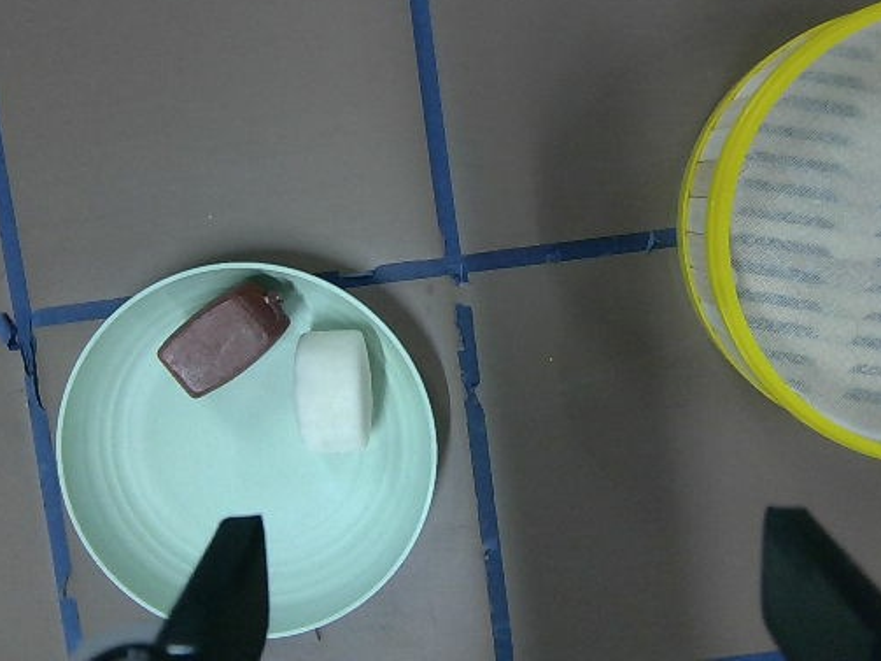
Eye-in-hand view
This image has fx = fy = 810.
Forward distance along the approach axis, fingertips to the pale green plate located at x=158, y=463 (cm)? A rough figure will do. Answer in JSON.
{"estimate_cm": 28}
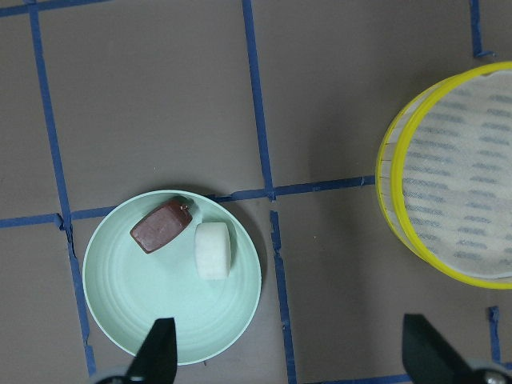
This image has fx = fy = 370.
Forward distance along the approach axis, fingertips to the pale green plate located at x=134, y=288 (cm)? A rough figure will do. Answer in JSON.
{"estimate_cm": 27}
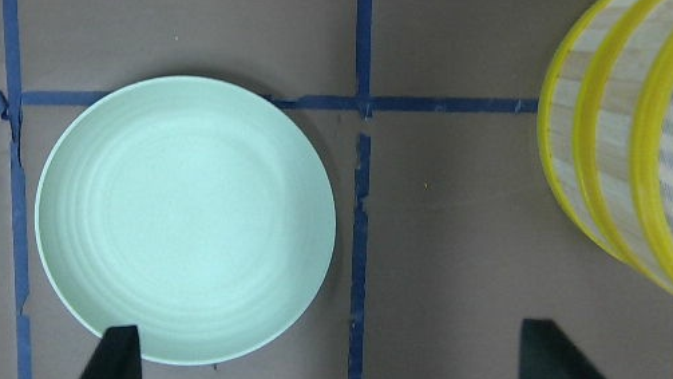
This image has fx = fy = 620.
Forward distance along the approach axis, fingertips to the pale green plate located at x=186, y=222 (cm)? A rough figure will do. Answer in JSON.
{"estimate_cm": 28}
